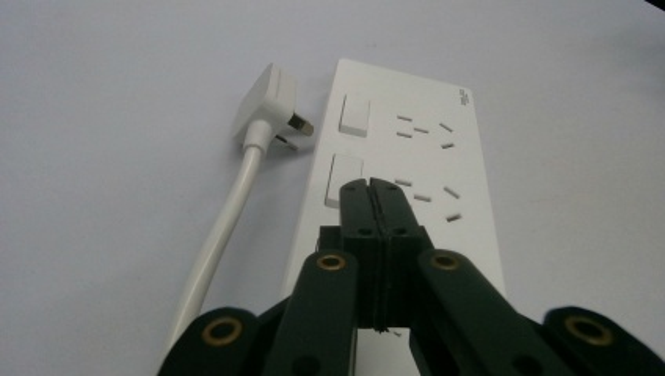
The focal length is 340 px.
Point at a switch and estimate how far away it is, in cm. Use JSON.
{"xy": [353, 122], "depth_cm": 16.9}
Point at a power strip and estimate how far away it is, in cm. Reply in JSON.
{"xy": [400, 137], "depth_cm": 17.4}
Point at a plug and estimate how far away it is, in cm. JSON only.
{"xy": [267, 110], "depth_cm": 15.7}
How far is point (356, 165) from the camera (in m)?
0.156
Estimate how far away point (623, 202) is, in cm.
20.9
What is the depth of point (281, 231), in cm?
15.9
